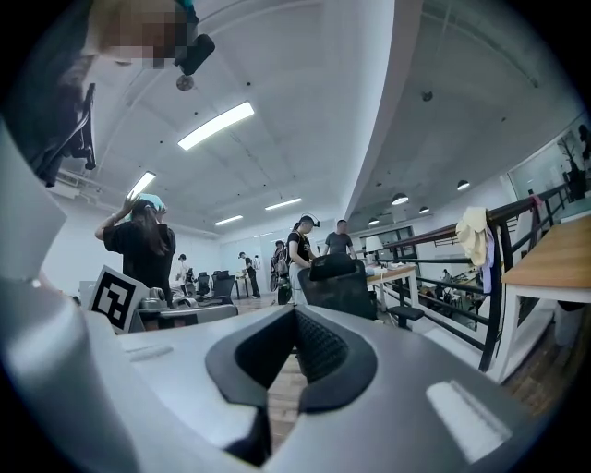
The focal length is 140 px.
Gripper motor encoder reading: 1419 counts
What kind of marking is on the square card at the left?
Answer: A black and white blocky marker pattern.
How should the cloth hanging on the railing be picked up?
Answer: Pinch a fold of it gently and lift it up clear of the railing so it doesn't snag.
Okay, the spot at pixel x=257, y=279 versus the spot at pixel x=403, y=231: which one's closer to the camera?
Answer: The spot at pixel x=257, y=279
Depth estimate for the chair at x=340, y=283, please. Report lengths in meters.
Answer: 0.97 m
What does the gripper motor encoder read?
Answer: 1419 counts
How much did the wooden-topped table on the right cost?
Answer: Can't tell from the photo.
